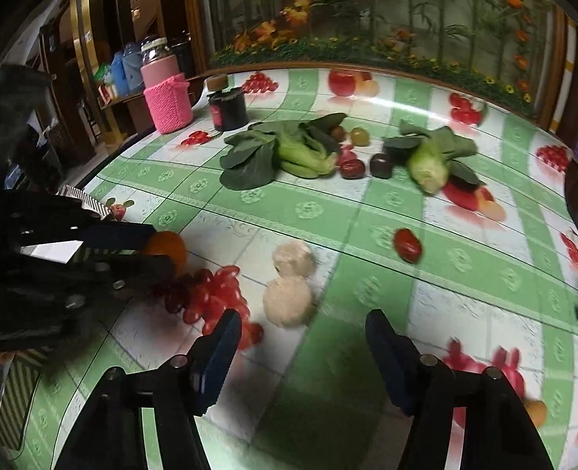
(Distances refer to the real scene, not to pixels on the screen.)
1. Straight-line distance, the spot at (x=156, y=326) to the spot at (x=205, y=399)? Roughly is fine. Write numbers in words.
ten centimetres
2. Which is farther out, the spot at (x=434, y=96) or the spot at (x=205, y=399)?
the spot at (x=434, y=96)
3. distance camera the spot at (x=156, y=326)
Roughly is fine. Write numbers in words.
fourteen centimetres
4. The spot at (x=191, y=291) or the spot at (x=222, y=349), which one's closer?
the spot at (x=222, y=349)
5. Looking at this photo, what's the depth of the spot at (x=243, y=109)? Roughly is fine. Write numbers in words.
thirty-four centimetres
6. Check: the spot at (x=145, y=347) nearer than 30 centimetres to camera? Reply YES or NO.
YES
